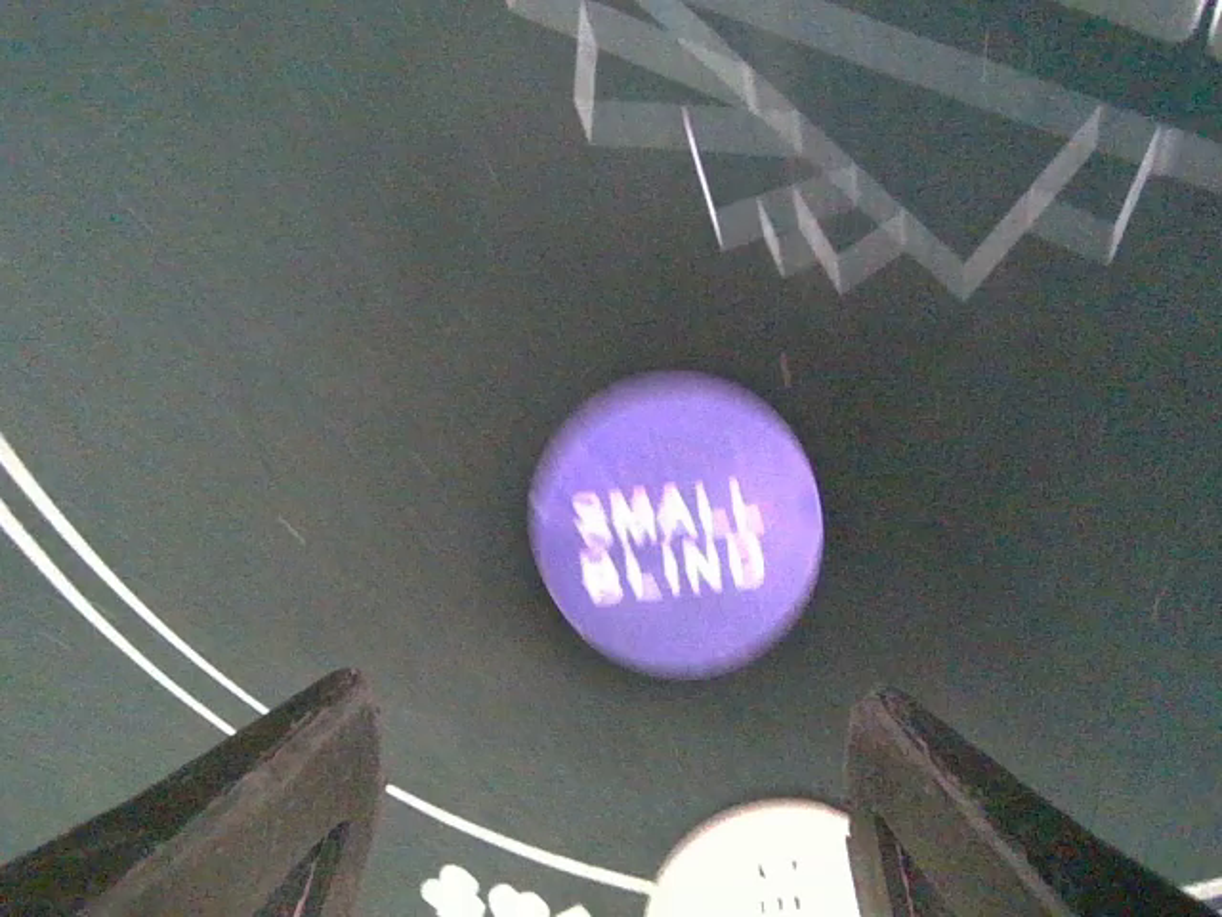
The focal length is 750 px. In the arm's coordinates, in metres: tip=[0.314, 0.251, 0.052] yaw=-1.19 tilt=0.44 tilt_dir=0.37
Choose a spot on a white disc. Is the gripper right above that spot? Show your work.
White disc: pixel (764, 866)
Where the gripper would land: (620, 663)
Offset right in the image ≈ 0.025 m
Offset up in the image ≈ -0.036 m
Image right, in the arm's axes = (cos(yaw), sin(yaw)) = (cos(-1.19), sin(-1.19)) = (0.372, -0.928)
Image up, in the arm's axes = (-sin(yaw), cos(yaw)) = (0.928, 0.372)
Move = offset right × image right + offset up × image up = 0.025 × (0.372, -0.928) + (-0.036) × (0.928, 0.372) = (-0.024, -0.037) m
Target = tip + move = (0.314, 0.251) + (-0.024, -0.037) = (0.290, 0.214) m
Distance to move = √((-0.024)² + (-0.037)²) = 0.044 m
Lined up (within 0.02 m)? 0.044 ≥ 0.02, so no
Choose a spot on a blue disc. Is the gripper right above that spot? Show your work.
Blue disc: pixel (673, 522)
Where the gripper would land: (620, 663)
Offset right in the image ≈ 0.008 m
Offset up in the image ≈ 0.023 m
Image right, in the arm's axes = (cos(yaw), sin(yaw)) = (cos(-1.19), sin(-1.19)) = (0.372, -0.928)
Image up, in the arm's axes = (-sin(yaw), cos(yaw)) = (0.928, 0.372)
Move = offset right × image right + offset up × image up = 0.008 × (0.372, -0.928) + 0.023 × (0.928, 0.372) = (0.024, 0.001) m
Target = tip + move = (0.314, 0.251) + (0.024, 0.001) = (0.338, 0.252) m
Distance to move = √(0.024² + 0.001²) = 0.024 m
Lined up (within 0.02 m)? 0.024 ≥ 0.02, so no
